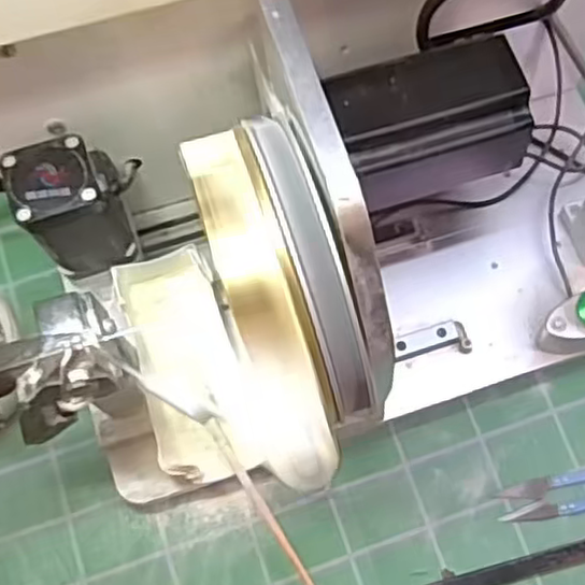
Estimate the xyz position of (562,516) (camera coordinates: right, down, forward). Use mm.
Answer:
(157, 129, 381)

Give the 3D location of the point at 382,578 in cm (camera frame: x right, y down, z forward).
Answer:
(5.0, 16.2, 38.2)

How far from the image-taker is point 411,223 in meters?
0.443

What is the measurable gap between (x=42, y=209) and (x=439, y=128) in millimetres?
195

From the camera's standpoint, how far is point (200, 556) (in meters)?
0.399

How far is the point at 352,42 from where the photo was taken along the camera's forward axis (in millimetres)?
398

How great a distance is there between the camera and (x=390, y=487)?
40.2 centimetres

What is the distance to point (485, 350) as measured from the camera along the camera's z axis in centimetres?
40.9

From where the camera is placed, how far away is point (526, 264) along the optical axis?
0.429 metres

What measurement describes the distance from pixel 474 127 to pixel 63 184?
7.95 inches

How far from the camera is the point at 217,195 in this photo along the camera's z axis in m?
0.266

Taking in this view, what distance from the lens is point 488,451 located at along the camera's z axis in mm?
403

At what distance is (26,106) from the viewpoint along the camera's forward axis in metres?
0.385

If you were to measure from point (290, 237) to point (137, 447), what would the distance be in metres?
0.210

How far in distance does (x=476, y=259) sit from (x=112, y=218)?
0.689 ft

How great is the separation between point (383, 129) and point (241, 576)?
0.827ft

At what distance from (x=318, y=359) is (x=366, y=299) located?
2.9cm

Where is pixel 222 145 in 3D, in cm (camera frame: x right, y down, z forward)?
(-2.4, -5.2, 28.3)
